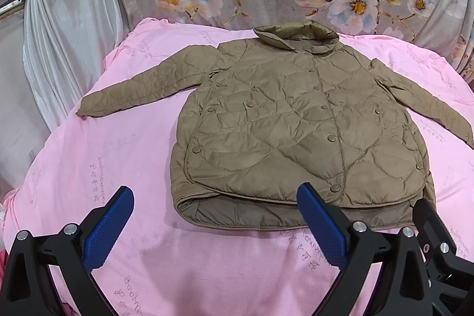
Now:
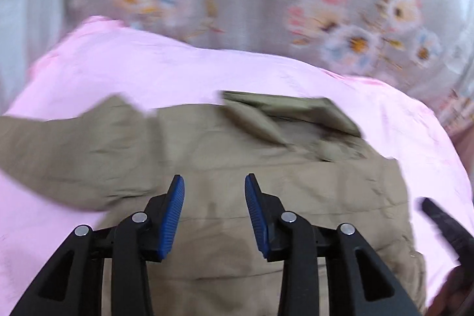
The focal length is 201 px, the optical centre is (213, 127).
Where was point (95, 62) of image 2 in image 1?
[159, 47]
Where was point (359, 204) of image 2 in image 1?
[358, 105]
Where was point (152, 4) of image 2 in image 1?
[191, 3]
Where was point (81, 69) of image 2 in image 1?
[148, 53]
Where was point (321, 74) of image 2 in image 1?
hidden
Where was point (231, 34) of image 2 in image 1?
[256, 16]
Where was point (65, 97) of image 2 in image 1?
[141, 71]
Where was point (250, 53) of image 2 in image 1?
hidden
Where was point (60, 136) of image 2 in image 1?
[145, 90]
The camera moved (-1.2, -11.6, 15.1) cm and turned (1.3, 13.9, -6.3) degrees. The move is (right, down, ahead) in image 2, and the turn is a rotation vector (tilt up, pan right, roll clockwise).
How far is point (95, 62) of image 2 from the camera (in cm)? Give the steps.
In image 1: (159, 47)
Lens distortion: too large to triangulate
Estimated depth ≈ 38.8 cm
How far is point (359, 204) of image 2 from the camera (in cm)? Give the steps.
In image 1: (358, 105)
Lens distortion: too large to triangulate
Estimated depth ≈ 21.3 cm
